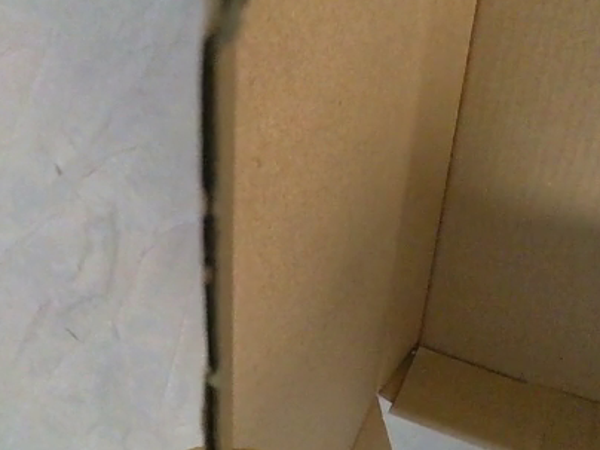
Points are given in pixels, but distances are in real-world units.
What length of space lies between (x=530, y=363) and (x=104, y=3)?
11.33 inches

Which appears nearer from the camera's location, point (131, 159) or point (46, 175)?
point (131, 159)

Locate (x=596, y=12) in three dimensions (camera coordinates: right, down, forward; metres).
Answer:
(0.097, -0.070, 0.211)

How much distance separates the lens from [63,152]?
0.361 m

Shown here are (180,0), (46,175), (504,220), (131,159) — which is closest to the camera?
(504,220)

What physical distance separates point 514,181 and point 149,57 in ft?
0.660

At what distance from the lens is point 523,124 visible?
0.754 ft

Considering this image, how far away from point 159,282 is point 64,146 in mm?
108

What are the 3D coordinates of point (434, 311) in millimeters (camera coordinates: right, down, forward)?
(59, 39, 267)

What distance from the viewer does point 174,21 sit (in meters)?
0.312

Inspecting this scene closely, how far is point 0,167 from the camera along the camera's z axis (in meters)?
0.387

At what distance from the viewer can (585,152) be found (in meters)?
0.225

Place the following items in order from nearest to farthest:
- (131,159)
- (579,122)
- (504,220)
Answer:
(579,122) → (504,220) → (131,159)

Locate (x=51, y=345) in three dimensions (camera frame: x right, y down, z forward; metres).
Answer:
(-0.179, 0.087, 0.398)

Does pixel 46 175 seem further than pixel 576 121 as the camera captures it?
Yes

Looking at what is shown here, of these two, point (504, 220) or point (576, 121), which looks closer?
point (576, 121)

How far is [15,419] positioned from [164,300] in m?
0.199

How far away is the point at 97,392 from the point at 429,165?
0.950ft

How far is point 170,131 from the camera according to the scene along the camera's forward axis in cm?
32.5

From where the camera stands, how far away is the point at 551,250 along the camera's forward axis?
0.240 metres

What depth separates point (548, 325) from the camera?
0.818 feet

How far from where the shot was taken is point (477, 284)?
256 mm

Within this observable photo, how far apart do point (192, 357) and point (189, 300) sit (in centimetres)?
3.6
